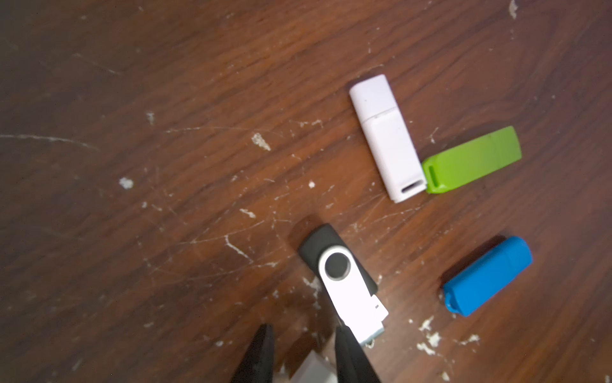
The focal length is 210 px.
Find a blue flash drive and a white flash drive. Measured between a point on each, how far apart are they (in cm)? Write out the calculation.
Blue flash drive: pixel (479, 282), depth ≈ 11.2 cm
White flash drive: pixel (383, 125), depth ≈ 10.3 cm
Offset in the image plane ≈ 9.1 cm
Depth offset = 11.2 − 10.3 = 0.9 cm
Straight-line distance = √(offset in the image plane² + depth offset²) = √(9.1² + 0.9²) = 9.1 cm
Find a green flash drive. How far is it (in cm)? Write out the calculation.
Pixel: (466, 162)
Edges: (463, 143), (477, 178)
Apparent size = √((477 − 463)² + (178 − 143)²) = 38 px
True size ≈ 1.9 cm
Distance from the camera = focal length × true size ÷ apparent size = 210 × 1.9 ÷ 38 = 10.5 cm
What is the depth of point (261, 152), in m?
0.099
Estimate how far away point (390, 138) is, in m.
0.104
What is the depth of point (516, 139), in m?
0.120
